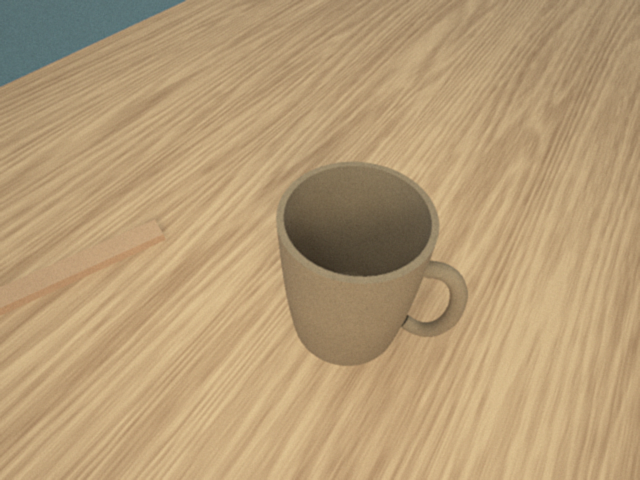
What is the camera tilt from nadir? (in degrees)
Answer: 39 degrees
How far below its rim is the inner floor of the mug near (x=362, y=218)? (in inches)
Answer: 4.3 inches
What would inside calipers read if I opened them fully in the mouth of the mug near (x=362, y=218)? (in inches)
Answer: 3.2 inches
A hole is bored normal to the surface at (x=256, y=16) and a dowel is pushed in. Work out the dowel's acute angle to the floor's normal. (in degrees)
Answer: 0 degrees
